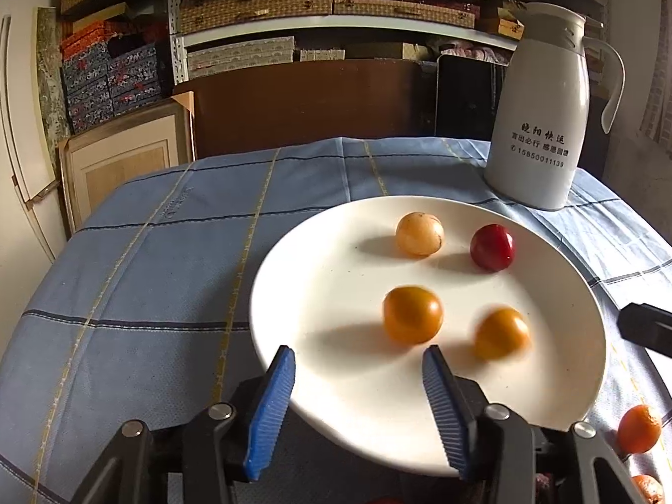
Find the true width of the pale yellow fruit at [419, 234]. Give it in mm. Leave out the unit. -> 43
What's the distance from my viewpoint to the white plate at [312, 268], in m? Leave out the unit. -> 0.243
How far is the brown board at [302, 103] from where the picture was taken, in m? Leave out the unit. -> 0.937
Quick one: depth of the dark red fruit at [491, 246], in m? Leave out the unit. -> 0.241
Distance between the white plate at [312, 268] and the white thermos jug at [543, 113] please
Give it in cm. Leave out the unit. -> 34.3
